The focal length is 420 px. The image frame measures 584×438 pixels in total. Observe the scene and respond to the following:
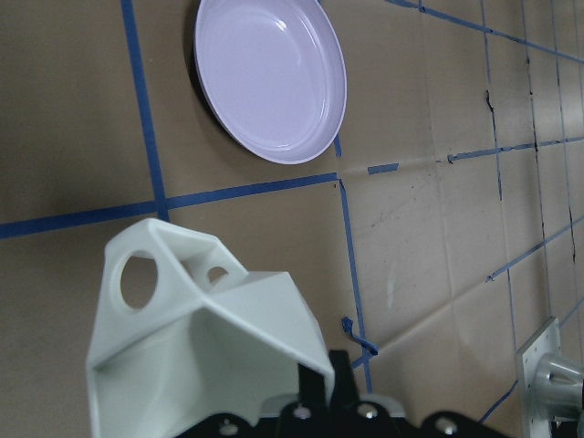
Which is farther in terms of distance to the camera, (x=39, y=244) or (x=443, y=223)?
(x=443, y=223)

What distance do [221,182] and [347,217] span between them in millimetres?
188

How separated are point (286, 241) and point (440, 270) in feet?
1.109

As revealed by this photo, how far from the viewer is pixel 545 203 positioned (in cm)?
103.6

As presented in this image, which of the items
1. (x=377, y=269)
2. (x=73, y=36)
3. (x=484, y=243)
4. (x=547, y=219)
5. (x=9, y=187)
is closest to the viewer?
(x=9, y=187)

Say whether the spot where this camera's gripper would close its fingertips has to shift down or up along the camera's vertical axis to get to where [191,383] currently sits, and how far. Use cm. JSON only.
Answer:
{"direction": "down", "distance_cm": 2.1}

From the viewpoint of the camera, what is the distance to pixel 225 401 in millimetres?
208

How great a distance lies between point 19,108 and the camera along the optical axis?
294 mm

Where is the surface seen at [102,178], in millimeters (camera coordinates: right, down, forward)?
(-152, -31, 331)

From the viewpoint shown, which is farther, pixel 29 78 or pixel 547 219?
pixel 547 219

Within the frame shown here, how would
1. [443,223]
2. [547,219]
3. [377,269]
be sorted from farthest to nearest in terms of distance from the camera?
[547,219], [443,223], [377,269]

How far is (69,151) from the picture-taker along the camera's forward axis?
0.315 metres

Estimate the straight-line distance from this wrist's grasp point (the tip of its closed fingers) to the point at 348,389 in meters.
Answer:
0.034

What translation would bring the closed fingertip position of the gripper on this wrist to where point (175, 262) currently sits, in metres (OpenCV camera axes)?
(-0.060, -0.041, 0.010)

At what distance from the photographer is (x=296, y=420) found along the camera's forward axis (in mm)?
109

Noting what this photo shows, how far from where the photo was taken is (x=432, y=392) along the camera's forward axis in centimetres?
66.2

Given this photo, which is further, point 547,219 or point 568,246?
point 568,246

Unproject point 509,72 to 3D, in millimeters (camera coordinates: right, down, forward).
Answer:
(454, -310, 895)

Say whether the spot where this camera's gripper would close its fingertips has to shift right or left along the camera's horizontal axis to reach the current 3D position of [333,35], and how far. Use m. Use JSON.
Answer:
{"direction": "right", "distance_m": 0.031}

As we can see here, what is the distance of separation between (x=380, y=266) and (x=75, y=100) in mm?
413

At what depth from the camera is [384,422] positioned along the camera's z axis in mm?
108

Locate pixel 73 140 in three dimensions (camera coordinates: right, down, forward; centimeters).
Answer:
(-16.7, -5.9, 31.7)

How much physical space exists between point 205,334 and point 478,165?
0.717 m

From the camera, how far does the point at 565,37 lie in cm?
116.9

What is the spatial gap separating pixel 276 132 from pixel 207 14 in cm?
12.9

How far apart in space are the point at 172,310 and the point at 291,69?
1.232 ft

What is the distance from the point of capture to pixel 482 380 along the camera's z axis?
0.785m
